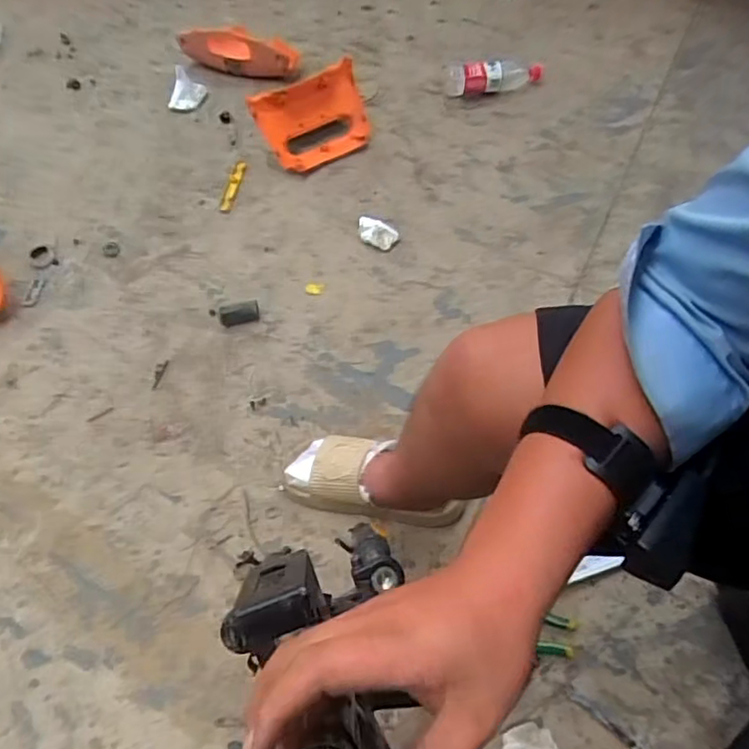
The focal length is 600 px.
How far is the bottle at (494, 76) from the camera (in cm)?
139.6
